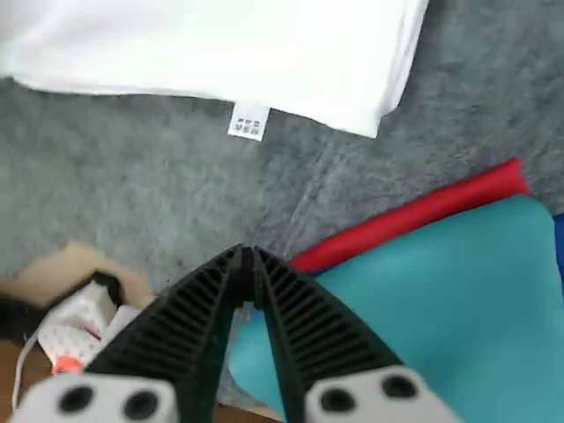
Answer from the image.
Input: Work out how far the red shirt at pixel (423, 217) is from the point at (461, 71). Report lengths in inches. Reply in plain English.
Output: I'd say 2.6 in.
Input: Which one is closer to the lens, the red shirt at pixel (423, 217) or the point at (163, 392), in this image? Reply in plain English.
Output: Should be the point at (163, 392).
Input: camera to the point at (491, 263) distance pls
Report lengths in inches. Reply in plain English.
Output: About 6.3 in from the camera.
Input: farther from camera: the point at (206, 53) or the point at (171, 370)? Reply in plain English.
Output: It's the point at (206, 53).
